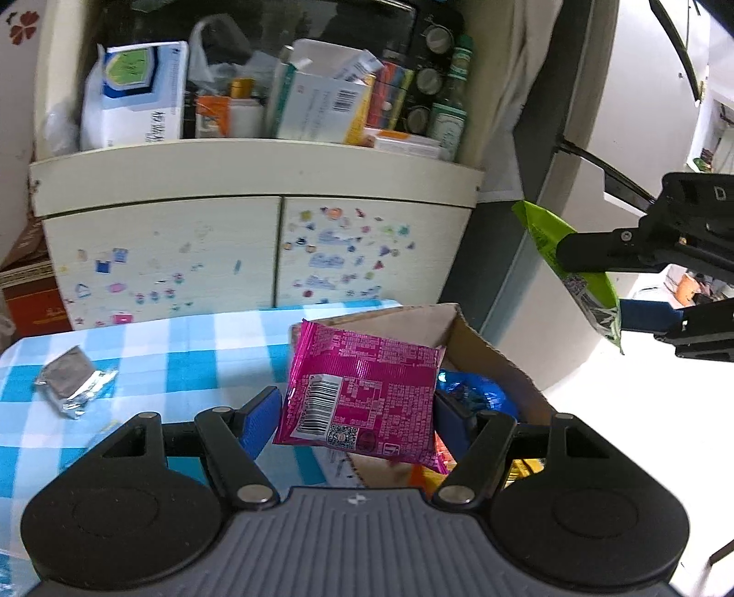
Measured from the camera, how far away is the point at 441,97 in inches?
14.96

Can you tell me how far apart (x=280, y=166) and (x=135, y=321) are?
0.782ft

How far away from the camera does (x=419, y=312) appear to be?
329 mm

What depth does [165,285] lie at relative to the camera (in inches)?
12.96

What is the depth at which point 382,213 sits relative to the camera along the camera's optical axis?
0.39 meters

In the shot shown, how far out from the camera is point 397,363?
0.14 meters

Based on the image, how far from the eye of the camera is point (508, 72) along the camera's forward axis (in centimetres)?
32.6

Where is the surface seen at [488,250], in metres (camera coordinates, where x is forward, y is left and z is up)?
(0.518, -0.213, 0.106)

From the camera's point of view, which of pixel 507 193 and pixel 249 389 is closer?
pixel 249 389

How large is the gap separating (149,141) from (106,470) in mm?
315

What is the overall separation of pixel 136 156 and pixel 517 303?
1.670ft

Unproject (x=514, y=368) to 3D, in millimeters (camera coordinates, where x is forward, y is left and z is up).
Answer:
(302, -150, -50)

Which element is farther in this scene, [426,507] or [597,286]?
[597,286]

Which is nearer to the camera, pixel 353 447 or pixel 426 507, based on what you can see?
pixel 426 507

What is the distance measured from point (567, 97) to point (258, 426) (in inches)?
20.03

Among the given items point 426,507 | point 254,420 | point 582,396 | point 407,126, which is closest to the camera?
point 426,507

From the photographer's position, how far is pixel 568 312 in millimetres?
545

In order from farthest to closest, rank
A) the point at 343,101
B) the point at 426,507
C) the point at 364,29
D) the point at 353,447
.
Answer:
1. the point at 364,29
2. the point at 343,101
3. the point at 353,447
4. the point at 426,507

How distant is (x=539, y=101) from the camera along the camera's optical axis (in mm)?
369

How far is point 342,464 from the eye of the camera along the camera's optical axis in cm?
20.6

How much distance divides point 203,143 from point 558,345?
2.289ft

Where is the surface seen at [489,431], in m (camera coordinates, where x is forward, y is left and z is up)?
(0.085, -0.036, -0.032)

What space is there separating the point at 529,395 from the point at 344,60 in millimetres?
353
